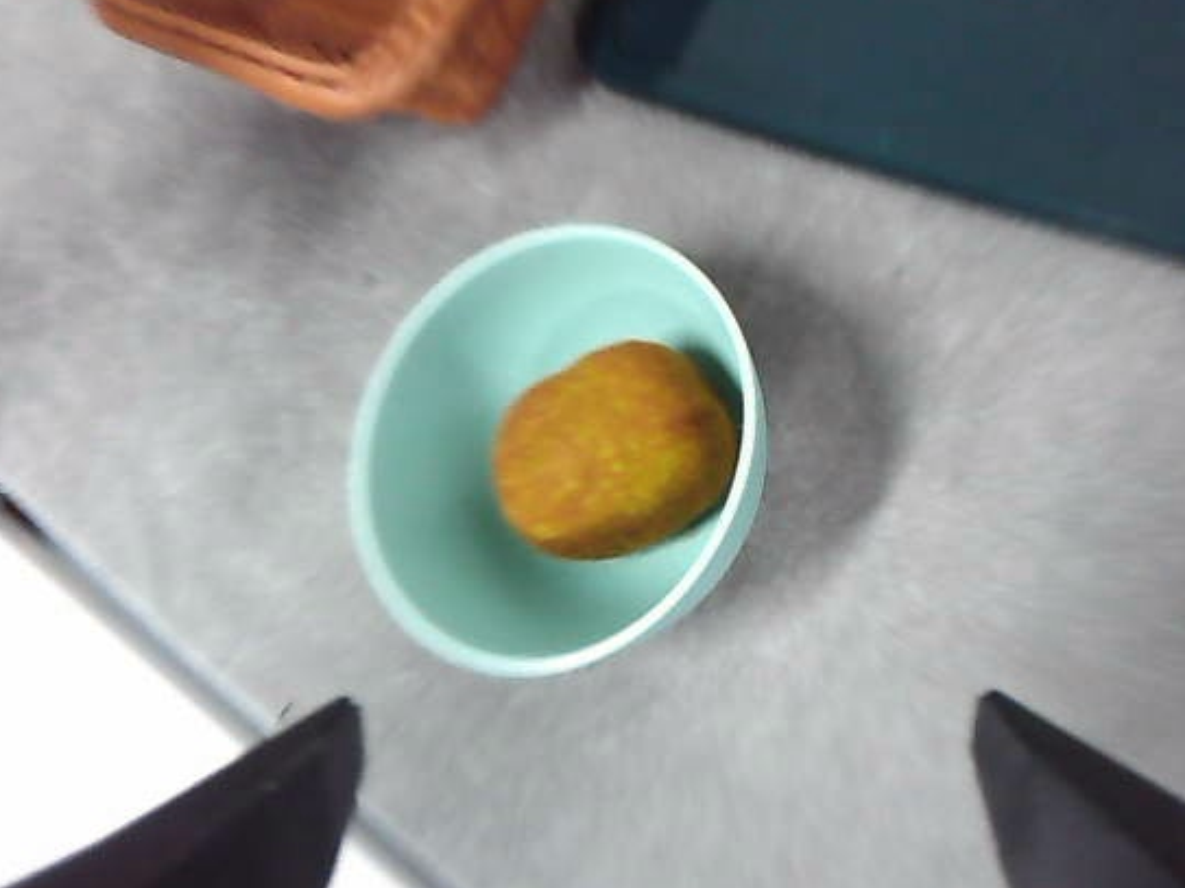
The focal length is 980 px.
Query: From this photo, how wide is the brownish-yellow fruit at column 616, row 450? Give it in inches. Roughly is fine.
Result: 3 in
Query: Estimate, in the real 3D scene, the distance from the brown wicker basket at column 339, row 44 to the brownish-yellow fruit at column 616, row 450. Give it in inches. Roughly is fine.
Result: 10 in
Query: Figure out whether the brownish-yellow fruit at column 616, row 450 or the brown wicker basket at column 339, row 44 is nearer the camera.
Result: the brownish-yellow fruit
